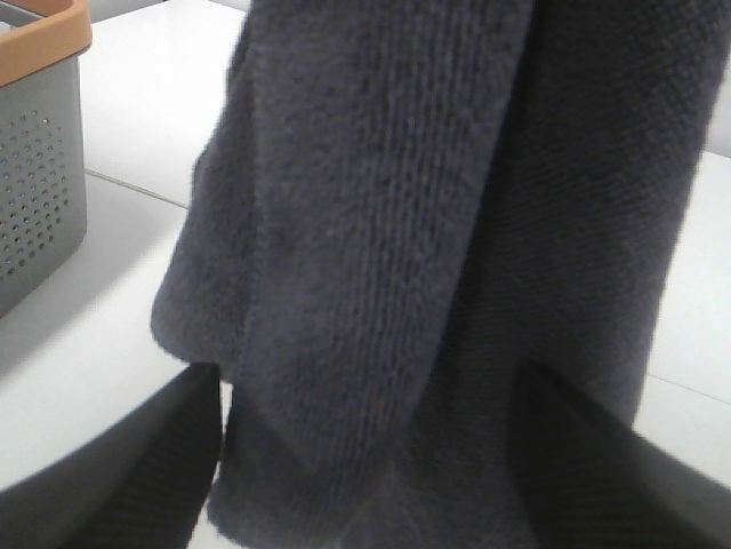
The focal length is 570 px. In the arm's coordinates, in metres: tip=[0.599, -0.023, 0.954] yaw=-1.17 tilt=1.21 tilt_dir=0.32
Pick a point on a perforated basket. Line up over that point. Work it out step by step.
Perforated basket: pixel (41, 151)
Spot straight below the gripper: (366, 403)
Error right in the image ≈ -0.181 m
Error up in the image ≈ 0.262 m
Image right, in the arm's axes = (cos(yaw), sin(yaw)) = (cos(-1.17), sin(-1.17)) = (0.390, -0.921)
Image up, in the arm's axes = (-sin(yaw), cos(yaw)) = (0.921, 0.390)
Move = error right × image right + error up × image up = -0.181 × (0.390, -0.921) + 0.262 × (0.921, 0.390) = (0.171, 0.269) m
Goal = tip + move = (0.599, -0.023) + (0.171, 0.269) = (0.770, 0.246) m
Distance to move = √(0.171² + 0.269²) = 0.319 m
Lined up before moving (within 0.02 m)? 0.319 ≥ 0.02, so no
